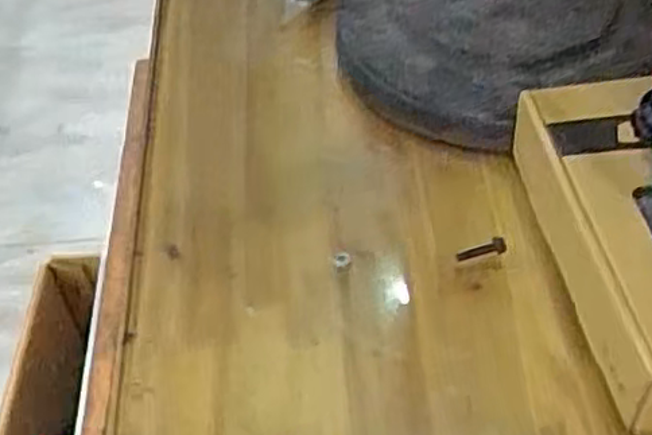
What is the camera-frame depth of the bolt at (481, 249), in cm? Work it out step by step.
Opposite edges: (455, 255), (506, 245)
Physical span across the view ≈ 3.3 cm
Span in the image = √((506 - 455)² + (255 - 245)²) = 52 px
Focal length ≈ 880 px
Depth = focal length · physical span / span in the image = 880 · 3.3 / 52 = 55.8 cm
